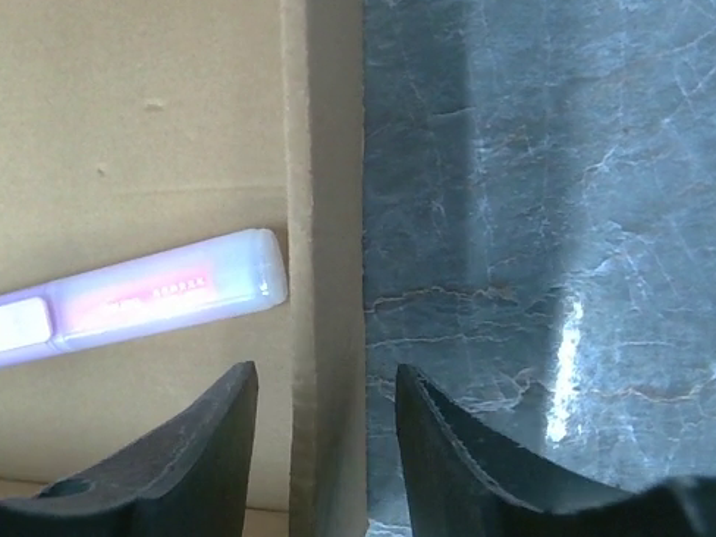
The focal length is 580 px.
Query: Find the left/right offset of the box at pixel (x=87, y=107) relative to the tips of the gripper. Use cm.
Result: 7.8 centimetres left to line up with the box.
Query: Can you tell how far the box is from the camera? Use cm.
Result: I'd say 18.6 centimetres.
